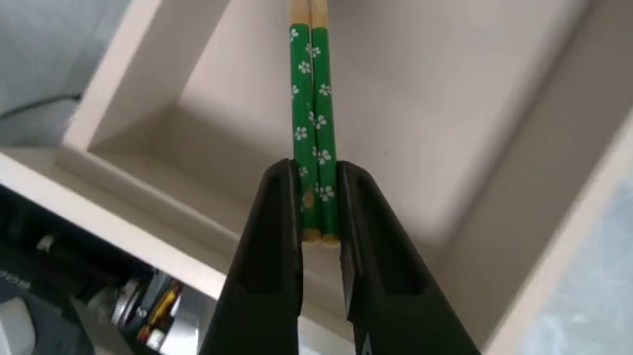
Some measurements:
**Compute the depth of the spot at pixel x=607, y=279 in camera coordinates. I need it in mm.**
905 millimetres from the camera.

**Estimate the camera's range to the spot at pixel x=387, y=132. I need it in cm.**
I'd estimate 43.6 centimetres.

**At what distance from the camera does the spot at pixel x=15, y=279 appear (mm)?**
The spot at pixel x=15, y=279 sits about 327 millimetres away.

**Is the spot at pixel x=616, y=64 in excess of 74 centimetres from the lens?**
no

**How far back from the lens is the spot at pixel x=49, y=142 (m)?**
Maybe 0.553 metres.

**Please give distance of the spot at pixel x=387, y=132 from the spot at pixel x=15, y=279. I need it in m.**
The distance is about 0.381 metres.

